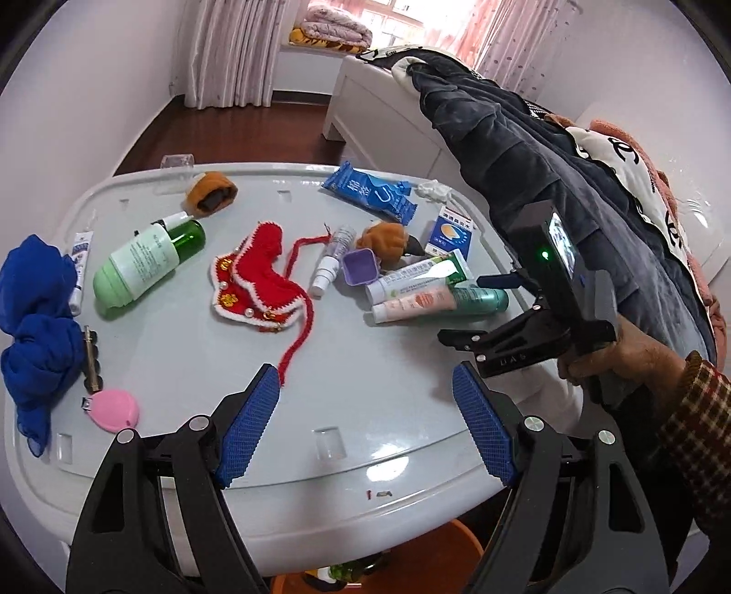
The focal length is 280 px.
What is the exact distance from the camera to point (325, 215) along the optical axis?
32.5cm

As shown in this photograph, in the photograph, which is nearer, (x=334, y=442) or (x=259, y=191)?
(x=334, y=442)

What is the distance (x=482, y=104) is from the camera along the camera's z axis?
1.553ft

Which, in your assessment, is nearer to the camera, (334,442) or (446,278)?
(334,442)

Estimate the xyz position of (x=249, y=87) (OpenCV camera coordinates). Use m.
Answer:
(-0.729, -1.292, 1.266)

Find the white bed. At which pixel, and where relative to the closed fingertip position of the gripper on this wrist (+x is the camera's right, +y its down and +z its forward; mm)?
(365,114), offset (-8, -720, 766)

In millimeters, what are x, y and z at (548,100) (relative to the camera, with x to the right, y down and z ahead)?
(1801, -1958, 1835)

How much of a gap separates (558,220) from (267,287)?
0.250 metres

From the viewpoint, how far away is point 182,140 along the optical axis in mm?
1015

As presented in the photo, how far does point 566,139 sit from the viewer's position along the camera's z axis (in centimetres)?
47.6

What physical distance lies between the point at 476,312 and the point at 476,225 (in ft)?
0.669

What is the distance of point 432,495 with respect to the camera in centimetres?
17.0

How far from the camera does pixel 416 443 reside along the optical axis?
0.195m

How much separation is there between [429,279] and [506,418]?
0.205 meters

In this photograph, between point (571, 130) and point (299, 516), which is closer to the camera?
point (299, 516)

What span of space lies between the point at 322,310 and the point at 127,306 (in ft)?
0.609

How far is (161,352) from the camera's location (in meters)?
0.175

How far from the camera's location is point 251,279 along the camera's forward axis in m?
0.232
